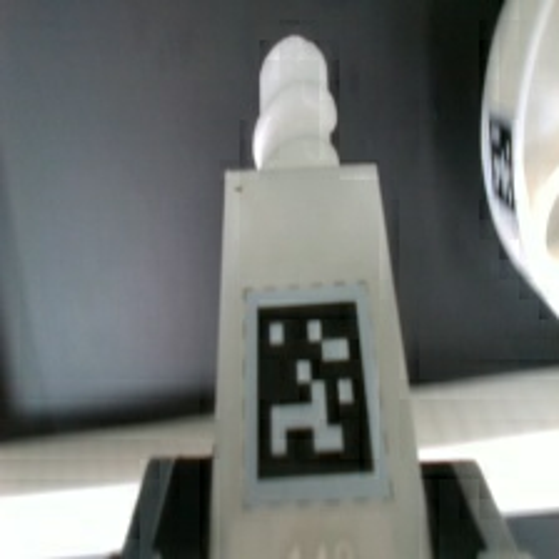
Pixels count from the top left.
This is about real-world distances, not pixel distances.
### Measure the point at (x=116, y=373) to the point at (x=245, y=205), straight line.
Somewhere around 139 mm.

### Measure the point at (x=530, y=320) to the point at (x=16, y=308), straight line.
Somewhere around 245 mm.

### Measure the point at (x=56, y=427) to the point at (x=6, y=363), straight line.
Somewhere around 31 mm.

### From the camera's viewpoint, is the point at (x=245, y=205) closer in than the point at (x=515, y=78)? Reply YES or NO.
YES

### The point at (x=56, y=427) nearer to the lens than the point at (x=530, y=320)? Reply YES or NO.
NO

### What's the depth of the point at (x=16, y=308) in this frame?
It's roughly 196 mm from the lens.

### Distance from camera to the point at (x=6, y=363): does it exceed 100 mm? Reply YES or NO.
YES

